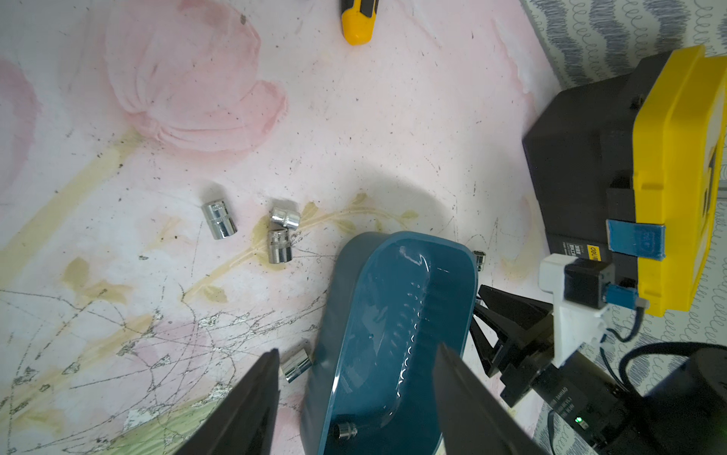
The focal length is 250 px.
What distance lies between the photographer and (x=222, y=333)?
21.5cm

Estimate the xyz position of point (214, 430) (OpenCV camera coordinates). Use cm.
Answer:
(-3.5, 4.7, 6.2)

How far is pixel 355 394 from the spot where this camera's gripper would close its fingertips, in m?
0.247

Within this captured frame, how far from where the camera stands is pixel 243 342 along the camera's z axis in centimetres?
22.5

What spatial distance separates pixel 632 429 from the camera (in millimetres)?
207

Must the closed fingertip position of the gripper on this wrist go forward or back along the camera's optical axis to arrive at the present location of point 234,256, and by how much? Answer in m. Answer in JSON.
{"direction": "forward", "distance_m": 0.117}

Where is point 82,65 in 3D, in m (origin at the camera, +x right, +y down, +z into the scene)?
(-0.166, -0.088, 0.153)

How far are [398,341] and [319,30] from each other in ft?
1.073

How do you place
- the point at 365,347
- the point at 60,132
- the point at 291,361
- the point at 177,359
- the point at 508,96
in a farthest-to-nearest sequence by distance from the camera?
the point at 508,96 > the point at 365,347 > the point at 291,361 > the point at 177,359 > the point at 60,132

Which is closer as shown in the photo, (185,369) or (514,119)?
(185,369)

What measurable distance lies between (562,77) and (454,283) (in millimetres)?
467

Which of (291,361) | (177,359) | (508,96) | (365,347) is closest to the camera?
(177,359)

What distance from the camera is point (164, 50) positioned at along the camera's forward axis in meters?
0.172

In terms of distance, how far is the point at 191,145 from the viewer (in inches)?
7.35

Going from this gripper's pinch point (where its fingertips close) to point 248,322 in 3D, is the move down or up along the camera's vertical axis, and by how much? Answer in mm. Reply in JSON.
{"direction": "down", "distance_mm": 33}

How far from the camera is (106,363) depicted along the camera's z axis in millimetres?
178

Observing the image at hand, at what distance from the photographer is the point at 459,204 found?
35.8cm

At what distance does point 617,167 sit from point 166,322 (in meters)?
0.518

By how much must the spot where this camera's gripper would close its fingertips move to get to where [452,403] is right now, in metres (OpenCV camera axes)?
(0.031, 0.006, -0.011)

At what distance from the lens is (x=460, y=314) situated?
0.970 feet

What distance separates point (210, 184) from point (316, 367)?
18.0 cm

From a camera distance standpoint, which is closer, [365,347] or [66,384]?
[66,384]

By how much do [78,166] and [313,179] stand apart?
155mm

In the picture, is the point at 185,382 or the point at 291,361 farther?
the point at 291,361

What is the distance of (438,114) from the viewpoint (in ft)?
1.026

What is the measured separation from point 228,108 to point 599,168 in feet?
1.515

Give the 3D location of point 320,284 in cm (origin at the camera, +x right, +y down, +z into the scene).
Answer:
(-3.9, 5.9, 25.8)
